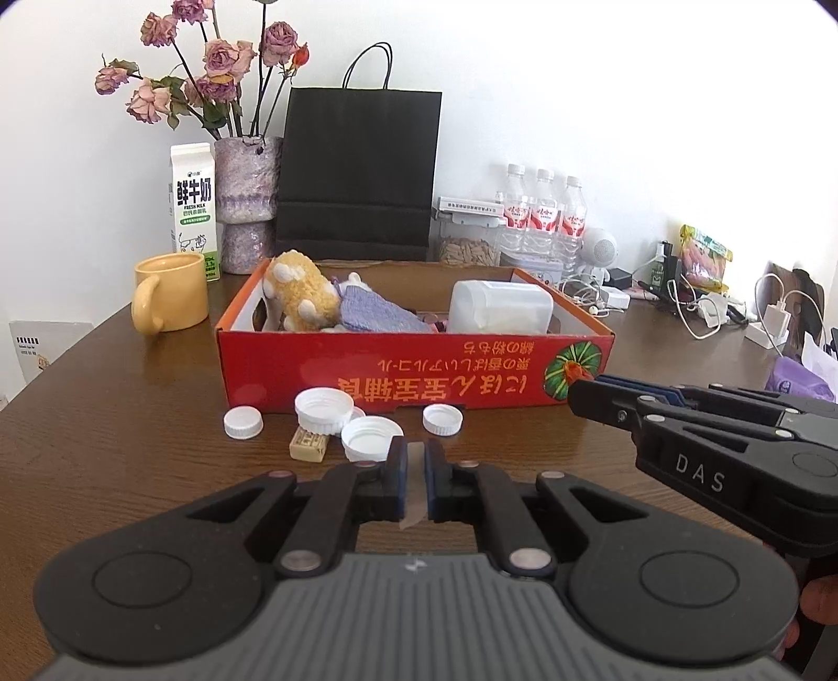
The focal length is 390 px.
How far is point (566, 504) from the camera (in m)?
0.07
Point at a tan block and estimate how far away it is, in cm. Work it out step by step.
Position in the image: (309, 446)
Edge pixels: (291, 440), (326, 452)
Apparent span = sqrt((326 - 291)^2 + (452 - 440)^2) = 37 px
Physical span ≈ 2.4 cm
Distance = focal length * physical span / apparent span = 390 * 2.4 / 37 = 25.3 cm
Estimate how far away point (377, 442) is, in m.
0.25
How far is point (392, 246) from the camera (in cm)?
63.1
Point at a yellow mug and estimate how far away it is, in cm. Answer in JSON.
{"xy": [171, 299], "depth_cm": 38.8}
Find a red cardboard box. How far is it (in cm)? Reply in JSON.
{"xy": [419, 375], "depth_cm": 29.6}
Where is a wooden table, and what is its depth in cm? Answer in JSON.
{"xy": [131, 419], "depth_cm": 25.4}
